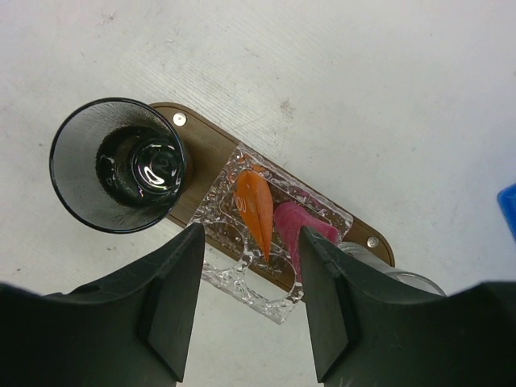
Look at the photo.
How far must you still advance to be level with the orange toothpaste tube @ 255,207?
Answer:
Roughly 0.7 inches.
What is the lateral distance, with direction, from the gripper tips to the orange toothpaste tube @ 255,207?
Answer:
I'd say 0.1 inches right.
